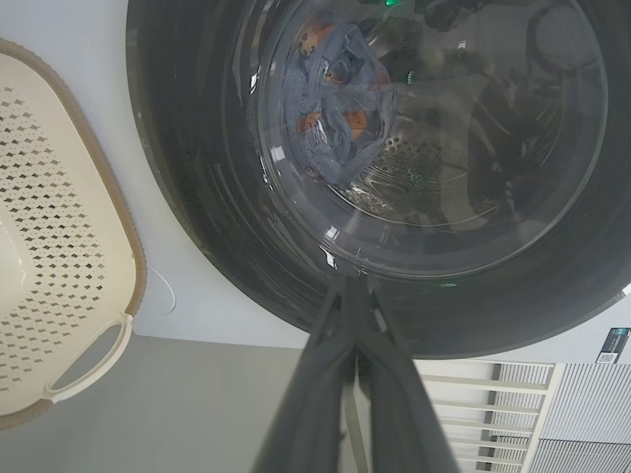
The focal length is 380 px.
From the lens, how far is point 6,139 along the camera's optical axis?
39.3cm

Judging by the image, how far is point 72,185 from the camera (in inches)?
16.24

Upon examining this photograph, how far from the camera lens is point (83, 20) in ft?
1.068

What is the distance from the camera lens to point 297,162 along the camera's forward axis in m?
0.383

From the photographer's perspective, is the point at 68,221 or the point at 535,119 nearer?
the point at 535,119

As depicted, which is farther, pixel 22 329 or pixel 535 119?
pixel 22 329

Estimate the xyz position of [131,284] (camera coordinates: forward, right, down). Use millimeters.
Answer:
(445, -200, 53)

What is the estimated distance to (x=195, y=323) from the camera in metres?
0.538

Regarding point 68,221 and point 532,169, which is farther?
point 68,221

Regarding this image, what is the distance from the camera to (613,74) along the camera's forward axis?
24.2 centimetres

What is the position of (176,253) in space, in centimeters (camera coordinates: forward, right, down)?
(46.3, -15.9, 2.0)

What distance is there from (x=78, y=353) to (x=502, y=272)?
1.363ft

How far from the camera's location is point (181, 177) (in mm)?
350

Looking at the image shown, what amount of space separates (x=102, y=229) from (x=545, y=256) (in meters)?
0.454

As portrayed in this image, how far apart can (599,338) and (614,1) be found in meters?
0.332

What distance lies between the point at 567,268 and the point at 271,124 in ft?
0.979

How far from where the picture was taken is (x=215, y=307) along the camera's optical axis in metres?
0.506

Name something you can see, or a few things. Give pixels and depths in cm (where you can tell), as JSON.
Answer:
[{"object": "light-blue clothes", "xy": [335, 115]}, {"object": "cream basket", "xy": [104, 196], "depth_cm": 41.7}]
